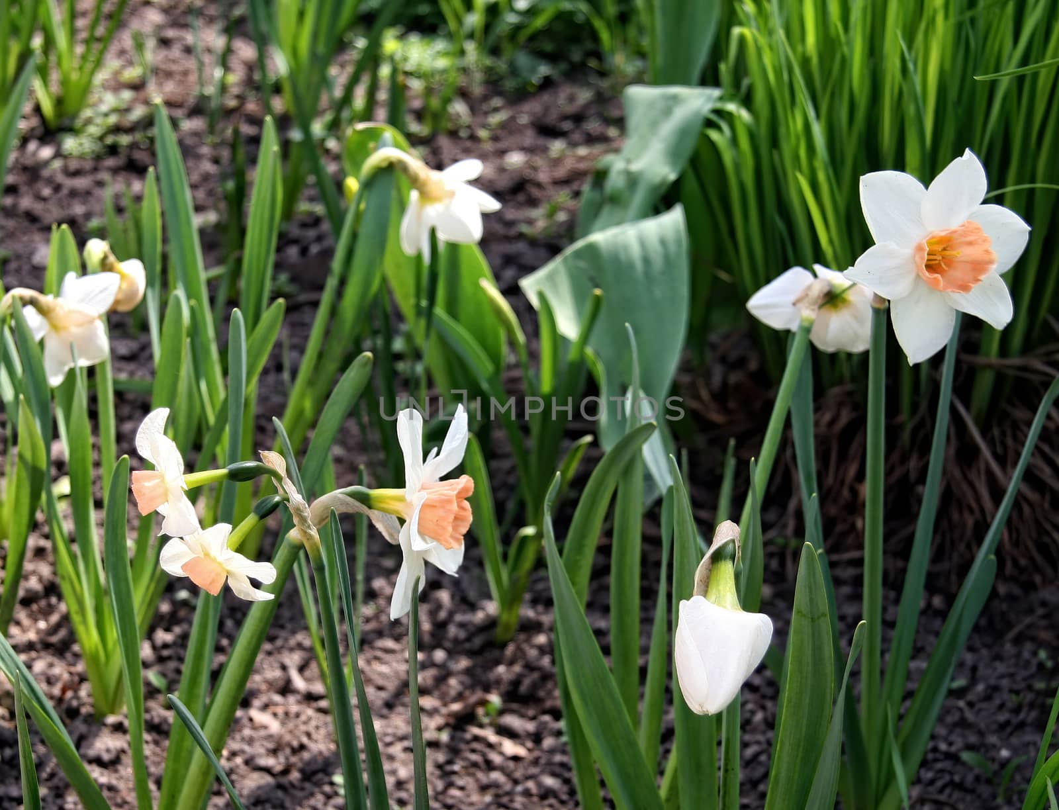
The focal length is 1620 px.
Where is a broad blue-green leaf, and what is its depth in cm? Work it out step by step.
Location: (627, 299)
Edge pixels: (617, 441), (623, 225)
Apparent span = sqrt((623 - 617)^2 + (441 - 225)^2) = 216 px
Real span: about 13.4 cm
Distance = focal length * real span / apparent span = 1620 * 13.4 / 216 = 100.5 cm
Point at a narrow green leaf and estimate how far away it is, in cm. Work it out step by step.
Location: (598, 507)
Edge pixels: (575, 592), (641, 425)
Apparent span = sqrt((641 - 575)^2 + (592 - 425)^2) = 180 px
Real span: about 8.7 cm
Distance = focal length * real span / apparent span = 1620 * 8.7 / 180 = 78.3 cm
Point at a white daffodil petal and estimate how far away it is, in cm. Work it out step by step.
Location: (716, 652)
Edge pixels: (697, 713), (730, 610)
Apparent span = sqrt((730 - 697)^2 + (713 - 610)^2) = 108 px
Real span: about 3.9 cm
Distance = focal length * real span / apparent span = 1620 * 3.9 / 108 = 58.5 cm
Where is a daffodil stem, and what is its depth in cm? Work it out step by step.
Location: (874, 532)
Edge pixels: (871, 760), (877, 306)
Apparent span = sqrt((877 - 871)^2 + (760 - 306)^2) = 454 px
Real span: about 20.5 cm
Distance = focal length * real span / apparent span = 1620 * 20.5 / 454 = 73.1 cm
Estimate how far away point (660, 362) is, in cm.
96.4
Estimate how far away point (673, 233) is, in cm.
100.3
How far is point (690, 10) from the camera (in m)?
1.149
